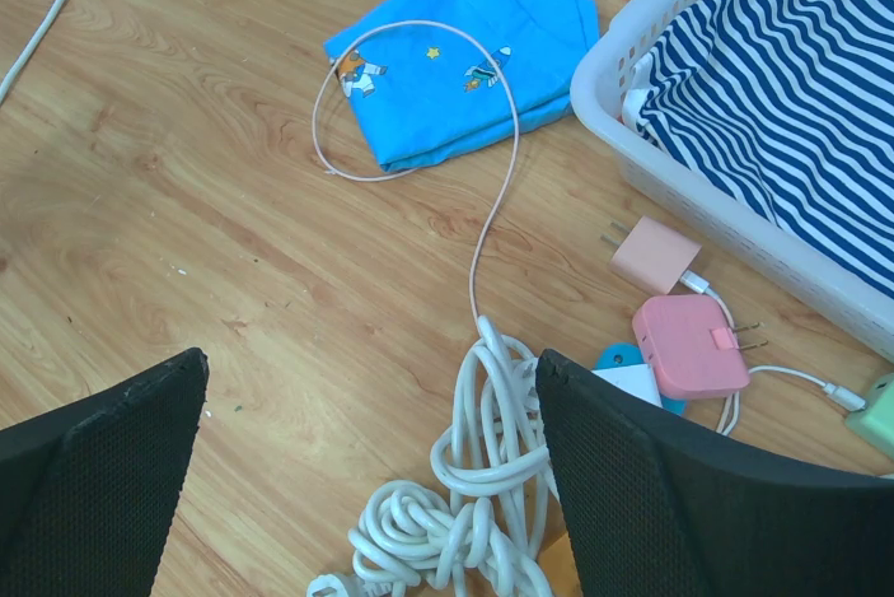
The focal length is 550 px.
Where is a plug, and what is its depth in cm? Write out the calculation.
Location: (653, 259)
Endpoints: (623, 239), (706, 287)
Apparent size = √((706 − 623)² + (287 − 239)²) = 96 px
True size ≈ 6.0 cm
Depth = focal length × true size / apparent size = 550 × 6.0 / 96 = 34.4 cm
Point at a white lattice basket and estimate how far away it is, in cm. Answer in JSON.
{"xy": [825, 285], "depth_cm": 26.1}
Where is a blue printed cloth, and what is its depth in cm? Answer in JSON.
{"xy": [425, 93], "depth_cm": 43.7}
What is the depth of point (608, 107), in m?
0.33
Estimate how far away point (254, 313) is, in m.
0.44
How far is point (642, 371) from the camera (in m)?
0.32
